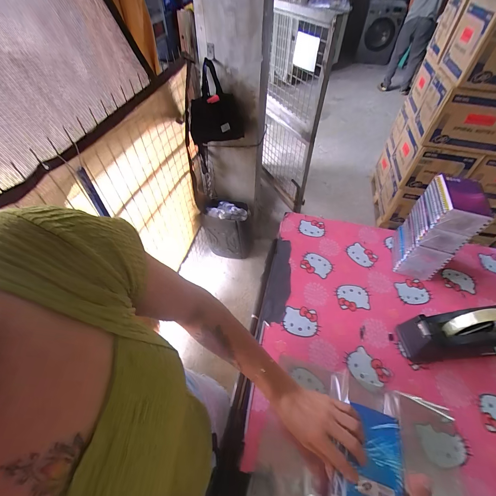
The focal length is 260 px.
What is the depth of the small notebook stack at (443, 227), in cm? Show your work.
Opposite edges: (393, 269), (481, 186)
Physical span ≈ 30.1 cm
Span in the image = √((481 - 393)² + (269 - 186)²) = 121 px
Depth = focal length × physical span / span in the image = 260 × 30.1 / 121 = 64.7 cm
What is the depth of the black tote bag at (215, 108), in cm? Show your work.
Opposite edges: (205, 58), (219, 141)
Physical span ≈ 40.6 cm
Span in the image = √((219 - 205)² + (141 - 58)²) = 84 px
Depth = focal length × physical span / span in the image = 260 × 40.6 / 84 = 125.7 cm
